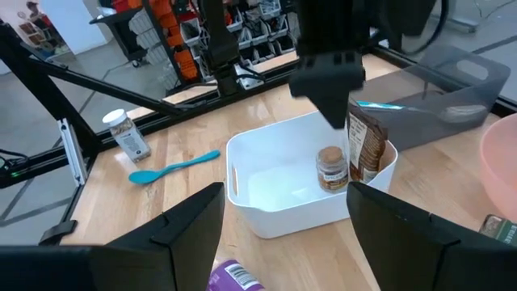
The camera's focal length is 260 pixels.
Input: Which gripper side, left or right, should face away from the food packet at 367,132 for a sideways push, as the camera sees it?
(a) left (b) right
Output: a
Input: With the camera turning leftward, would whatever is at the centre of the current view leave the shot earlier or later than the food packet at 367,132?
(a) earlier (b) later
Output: b
